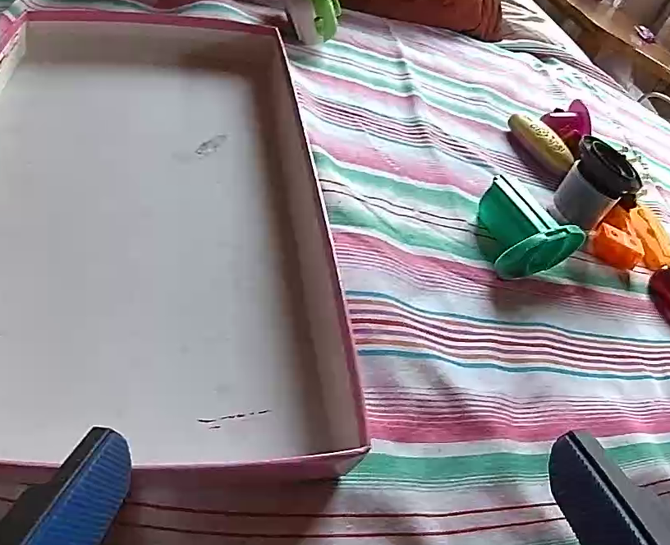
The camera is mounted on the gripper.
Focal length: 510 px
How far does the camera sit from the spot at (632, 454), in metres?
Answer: That's 0.235 metres.
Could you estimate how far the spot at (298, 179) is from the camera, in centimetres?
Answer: Estimated at 25.4 centimetres.
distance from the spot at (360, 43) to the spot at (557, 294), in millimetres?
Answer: About 295 millimetres, straight-line.
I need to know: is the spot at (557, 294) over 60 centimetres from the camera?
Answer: no
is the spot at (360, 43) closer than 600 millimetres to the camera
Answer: yes
